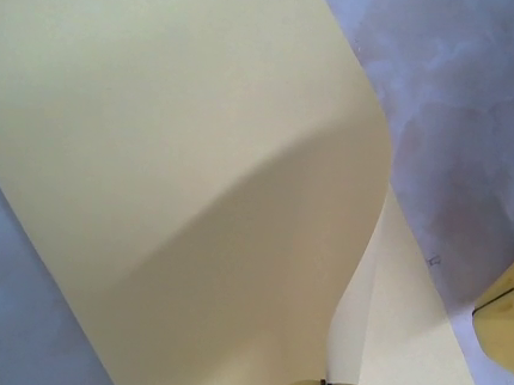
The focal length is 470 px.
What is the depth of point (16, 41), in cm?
11.0
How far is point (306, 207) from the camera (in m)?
0.141
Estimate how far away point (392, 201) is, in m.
0.154
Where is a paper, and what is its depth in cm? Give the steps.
Position in the image: (170, 112)
Edges: (22, 225), (349, 50)
Apparent size = √((349 − 22)² + (225 − 50)²) = 371 px
Actual size ≈ 10.4 cm
Distance from the camera = focal length × actual size / apparent size = 470 × 10.4 / 371 = 13.2 cm
